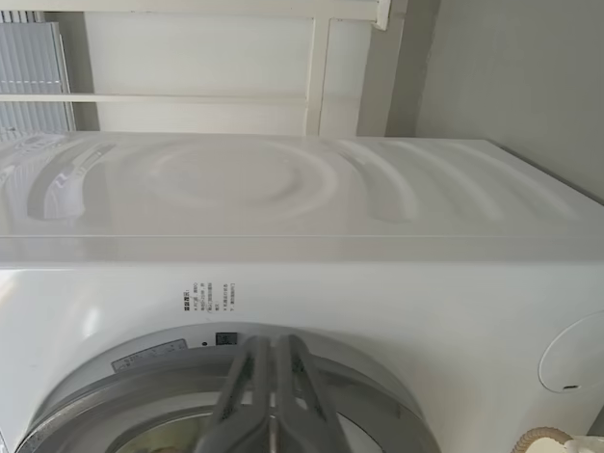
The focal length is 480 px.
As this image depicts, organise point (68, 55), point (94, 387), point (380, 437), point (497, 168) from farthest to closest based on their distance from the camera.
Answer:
point (68, 55), point (497, 168), point (380, 437), point (94, 387)

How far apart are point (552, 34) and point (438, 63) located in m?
0.330

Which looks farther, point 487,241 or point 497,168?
point 497,168

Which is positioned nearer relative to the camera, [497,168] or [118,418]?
[118,418]

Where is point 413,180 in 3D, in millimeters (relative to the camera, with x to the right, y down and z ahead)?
(122, -49, 539)

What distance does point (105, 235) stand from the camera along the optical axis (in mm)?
394

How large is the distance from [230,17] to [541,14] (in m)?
0.605

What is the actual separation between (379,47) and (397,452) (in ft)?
2.885

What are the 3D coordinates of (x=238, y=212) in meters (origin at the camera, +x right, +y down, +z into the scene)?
(-0.061, -0.012, 0.444)

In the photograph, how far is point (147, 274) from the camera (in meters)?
0.365

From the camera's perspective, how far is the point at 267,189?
494mm

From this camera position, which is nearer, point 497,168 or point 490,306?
point 490,306

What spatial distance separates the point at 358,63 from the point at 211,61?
33.6 cm

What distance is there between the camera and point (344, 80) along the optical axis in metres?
1.143

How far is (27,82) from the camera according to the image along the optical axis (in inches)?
40.17

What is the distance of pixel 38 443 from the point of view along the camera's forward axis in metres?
0.378

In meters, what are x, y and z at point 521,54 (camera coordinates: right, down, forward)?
(0.315, -0.246, 0.731)

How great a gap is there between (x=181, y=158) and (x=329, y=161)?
17.6 cm

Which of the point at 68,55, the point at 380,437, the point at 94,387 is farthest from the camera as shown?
the point at 68,55

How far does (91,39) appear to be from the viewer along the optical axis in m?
1.016

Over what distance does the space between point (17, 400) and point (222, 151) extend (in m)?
0.353

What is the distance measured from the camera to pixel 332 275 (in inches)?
15.32

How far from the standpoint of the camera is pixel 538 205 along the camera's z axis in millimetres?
504
